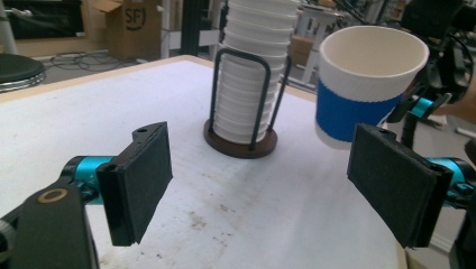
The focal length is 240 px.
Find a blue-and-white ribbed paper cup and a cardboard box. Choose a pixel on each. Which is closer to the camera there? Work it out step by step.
Blue-and-white ribbed paper cup: at (374, 57), depth: about 20.6 cm
Cardboard box: at (301, 43), depth: about 310.6 cm
Comparison: 20.6 < 310.6
Closer: blue-and-white ribbed paper cup
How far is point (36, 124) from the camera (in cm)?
30.3
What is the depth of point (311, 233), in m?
0.23
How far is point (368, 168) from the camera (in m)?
0.09
